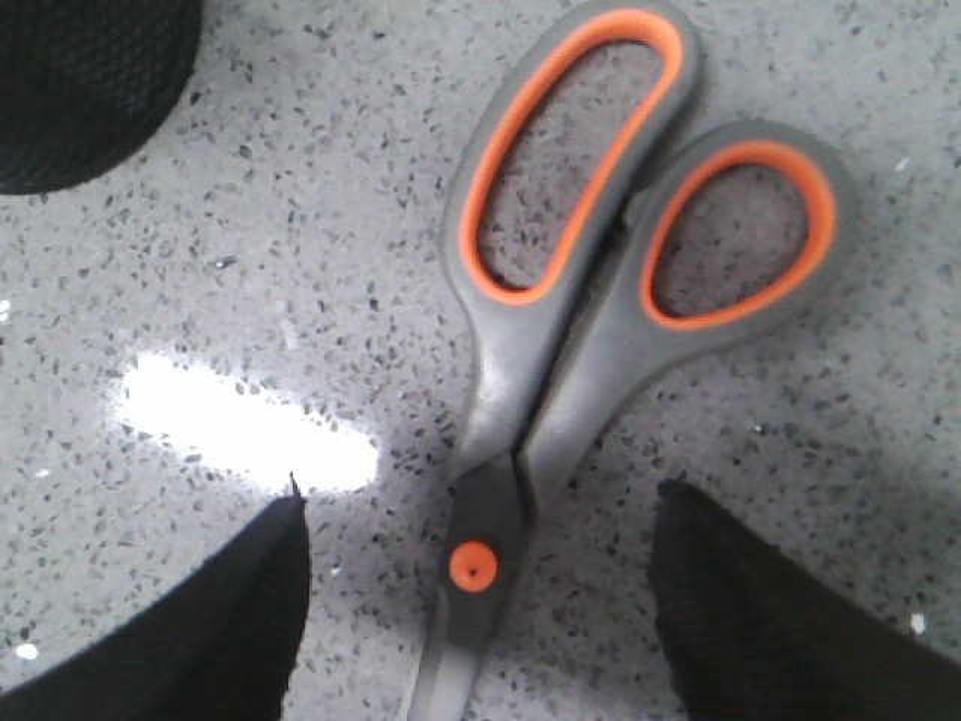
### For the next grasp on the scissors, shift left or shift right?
Right.

